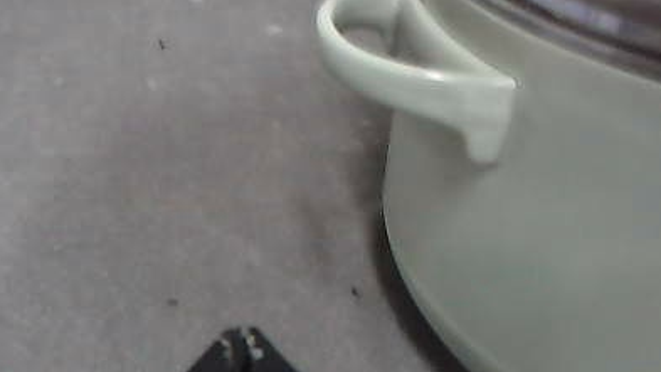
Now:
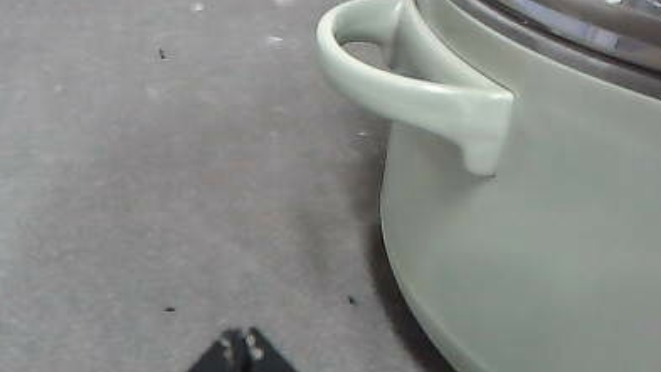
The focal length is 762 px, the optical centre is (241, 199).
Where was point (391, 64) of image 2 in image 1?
[391, 51]
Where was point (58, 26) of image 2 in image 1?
[57, 18]
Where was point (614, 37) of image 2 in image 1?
[617, 21]
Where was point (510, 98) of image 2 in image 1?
[512, 85]
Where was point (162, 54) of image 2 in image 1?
[162, 45]
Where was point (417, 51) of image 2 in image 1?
[418, 37]
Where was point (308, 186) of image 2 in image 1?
[310, 176]
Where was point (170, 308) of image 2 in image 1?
[173, 302]
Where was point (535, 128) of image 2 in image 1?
[538, 116]
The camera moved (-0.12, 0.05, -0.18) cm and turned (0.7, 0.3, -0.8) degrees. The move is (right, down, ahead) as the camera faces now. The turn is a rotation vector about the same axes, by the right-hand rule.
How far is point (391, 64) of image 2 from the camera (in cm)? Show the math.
Match in image 1: (391, 51)
Lens distortion: small
Without the rotation = (391, 51) rotated by (-0.7, -0.3, 0.8) degrees = (389, 63)
Shift in x = 389 − 391 = -2 px, too small to triangulate
Depth by eye ≈ 25.0 cm
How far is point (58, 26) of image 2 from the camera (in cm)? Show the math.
Match in image 1: (57, 18)
Lens distortion: small
Without the rotation = (57, 18) rotated by (-0.7, -0.3, 0.8) degrees = (56, 25)
Shift in x = 56 − 58 = -2 px, too small to triangulate
Depth by eye ≈ 55.5 cm
